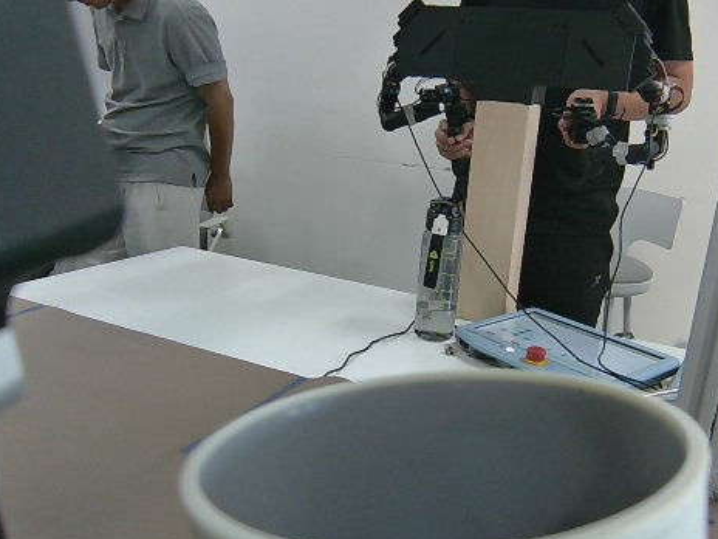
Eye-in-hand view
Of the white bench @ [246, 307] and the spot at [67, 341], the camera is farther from the white bench @ [246, 307].
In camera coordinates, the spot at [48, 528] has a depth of 0.499 metres.
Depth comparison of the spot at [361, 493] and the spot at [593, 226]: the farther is the spot at [593, 226].
